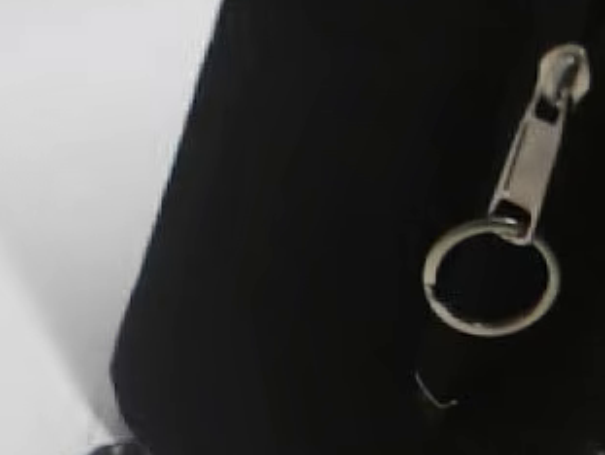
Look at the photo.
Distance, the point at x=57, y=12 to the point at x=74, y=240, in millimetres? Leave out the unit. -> 128
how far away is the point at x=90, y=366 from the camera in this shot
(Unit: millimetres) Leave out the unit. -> 231
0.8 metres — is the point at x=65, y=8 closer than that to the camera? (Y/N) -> Y
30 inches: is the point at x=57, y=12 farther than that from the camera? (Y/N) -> N
